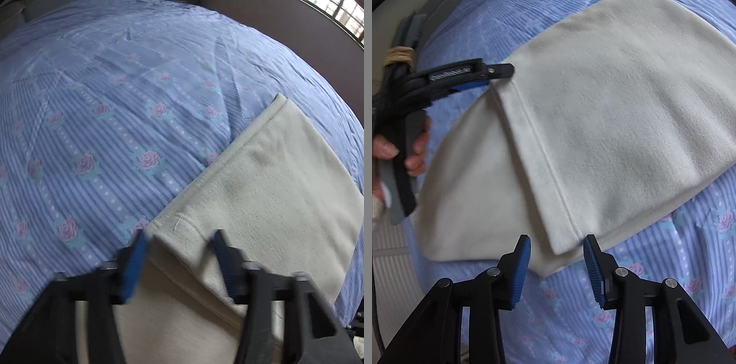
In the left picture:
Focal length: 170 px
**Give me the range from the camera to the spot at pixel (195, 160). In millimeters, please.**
Roughly 163 millimeters

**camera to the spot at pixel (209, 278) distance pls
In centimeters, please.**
Roughly 11.3 centimeters

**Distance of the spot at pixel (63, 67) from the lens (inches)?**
Roughly 7.8 inches

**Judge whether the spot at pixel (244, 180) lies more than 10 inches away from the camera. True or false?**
False

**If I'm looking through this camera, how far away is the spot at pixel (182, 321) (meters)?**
Roughly 0.106 meters

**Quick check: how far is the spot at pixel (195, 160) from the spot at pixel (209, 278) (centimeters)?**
Roughly 10.5 centimeters

